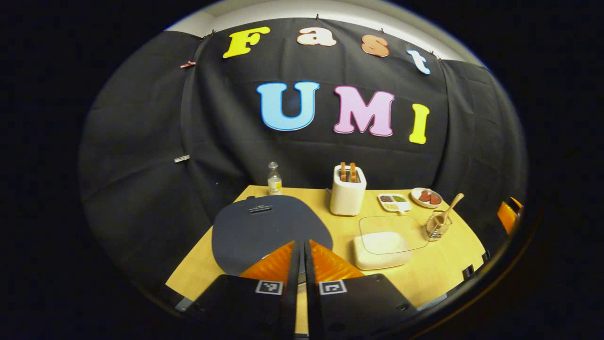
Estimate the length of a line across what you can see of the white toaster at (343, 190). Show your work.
True size ≈ 12.6 cm
Opposite edges: (331, 189), (364, 192)
Size in the image = √((364 - 331)² + (192 - 189)²) = 33 px
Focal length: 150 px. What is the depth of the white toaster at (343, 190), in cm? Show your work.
Distance = focal length · true size / size in the image = 150 · 12.6 / 33 = 57.3 cm
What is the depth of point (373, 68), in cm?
58.6
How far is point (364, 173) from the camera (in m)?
0.823
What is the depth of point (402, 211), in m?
0.547
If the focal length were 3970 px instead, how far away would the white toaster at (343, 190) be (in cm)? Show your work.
Distance = focal length · true size / size in the image = 3970 · 12.6 / 33 = 1515.8 cm
